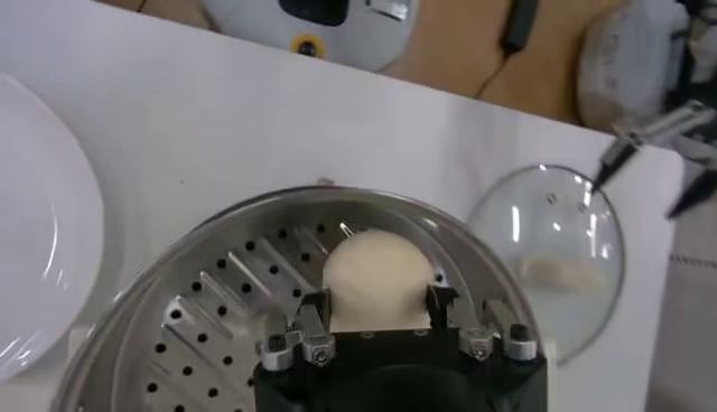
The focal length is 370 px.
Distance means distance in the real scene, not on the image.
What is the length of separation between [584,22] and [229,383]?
1657mm

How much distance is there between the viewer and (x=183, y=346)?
254mm

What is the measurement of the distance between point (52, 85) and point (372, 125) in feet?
1.038

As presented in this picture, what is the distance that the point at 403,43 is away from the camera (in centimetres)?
97.0

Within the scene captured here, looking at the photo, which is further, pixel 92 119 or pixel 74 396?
pixel 92 119

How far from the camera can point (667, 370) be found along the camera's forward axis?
79.0 cm

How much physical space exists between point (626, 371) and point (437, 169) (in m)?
0.450

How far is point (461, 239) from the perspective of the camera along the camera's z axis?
234 millimetres

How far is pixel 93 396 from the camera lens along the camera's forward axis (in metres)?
0.208

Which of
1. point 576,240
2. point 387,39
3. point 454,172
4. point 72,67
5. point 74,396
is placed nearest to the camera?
point 74,396

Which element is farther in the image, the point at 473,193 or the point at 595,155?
the point at 595,155

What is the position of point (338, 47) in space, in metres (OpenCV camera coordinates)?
(-0.056, -0.407, 0.907)

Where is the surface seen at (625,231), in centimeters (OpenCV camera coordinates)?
(39.5, 2.7, 54.7)

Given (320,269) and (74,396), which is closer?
(74,396)

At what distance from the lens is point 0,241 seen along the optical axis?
335 mm

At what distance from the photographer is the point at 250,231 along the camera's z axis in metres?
0.256

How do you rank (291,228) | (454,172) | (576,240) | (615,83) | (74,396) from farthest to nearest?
(615,83)
(576,240)
(454,172)
(291,228)
(74,396)

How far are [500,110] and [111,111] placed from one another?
445 mm

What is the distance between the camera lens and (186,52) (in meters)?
0.371

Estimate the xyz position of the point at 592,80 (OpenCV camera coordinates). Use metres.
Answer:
(0.817, -0.471, 1.295)

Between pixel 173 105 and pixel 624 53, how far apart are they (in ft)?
4.679

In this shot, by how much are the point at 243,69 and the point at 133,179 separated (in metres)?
0.159

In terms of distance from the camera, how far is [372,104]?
1.418 feet
